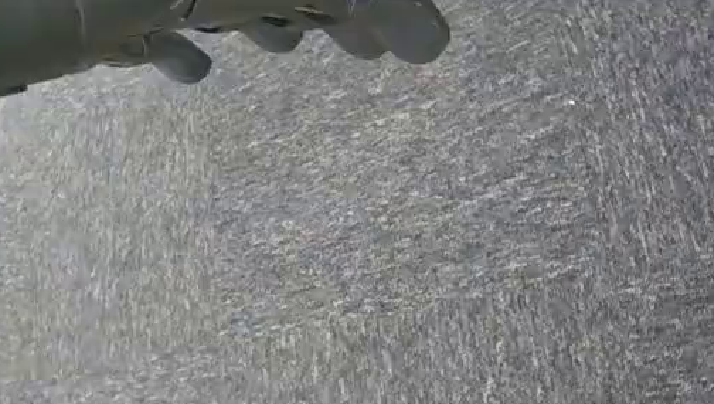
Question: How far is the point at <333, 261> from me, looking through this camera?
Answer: Roughly 69 centimetres

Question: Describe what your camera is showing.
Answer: A dark robotic hand with rounded fingertips reaches in at the top left over a flecked floor covering whose grain changes direction from patch to patch.

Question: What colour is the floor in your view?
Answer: Mottled grey

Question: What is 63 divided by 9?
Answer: Seven

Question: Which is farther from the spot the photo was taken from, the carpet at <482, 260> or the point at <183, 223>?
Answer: The point at <183, 223>

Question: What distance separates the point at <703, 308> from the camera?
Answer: Roughly 52 centimetres

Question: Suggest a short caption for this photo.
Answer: Robot hand above carpet

